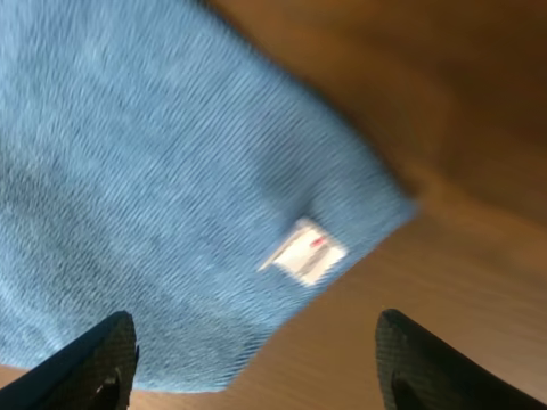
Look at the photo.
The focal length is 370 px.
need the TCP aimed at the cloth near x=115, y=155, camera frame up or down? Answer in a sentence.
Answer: Nudge it up.
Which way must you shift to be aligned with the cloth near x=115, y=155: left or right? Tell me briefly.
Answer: Left, I think.
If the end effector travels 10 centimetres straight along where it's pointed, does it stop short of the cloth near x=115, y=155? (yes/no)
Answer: no
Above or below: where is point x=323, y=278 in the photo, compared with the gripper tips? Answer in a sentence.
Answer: In the photo, point x=323, y=278 is above the gripper tips.
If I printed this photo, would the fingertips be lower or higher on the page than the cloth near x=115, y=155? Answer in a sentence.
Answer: In the photo, the fingertips appear lower than the cloth near x=115, y=155.
